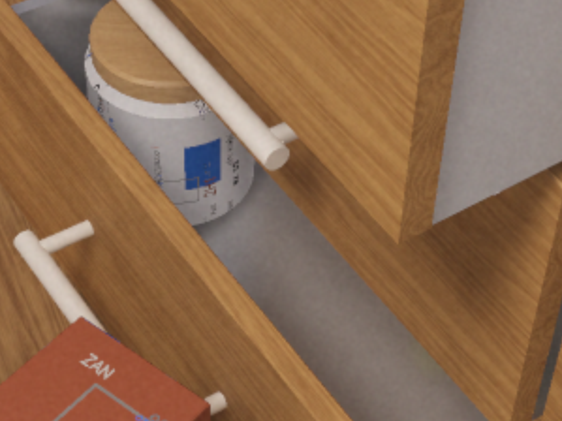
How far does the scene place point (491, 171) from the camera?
434 millimetres

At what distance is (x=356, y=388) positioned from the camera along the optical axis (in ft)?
2.502

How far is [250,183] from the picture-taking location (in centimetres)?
84.8

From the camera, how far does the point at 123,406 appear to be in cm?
54.7

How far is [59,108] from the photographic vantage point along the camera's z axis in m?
0.706

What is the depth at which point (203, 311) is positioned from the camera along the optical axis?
64.7cm

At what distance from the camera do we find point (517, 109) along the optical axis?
42.0cm

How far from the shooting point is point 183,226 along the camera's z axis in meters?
0.651
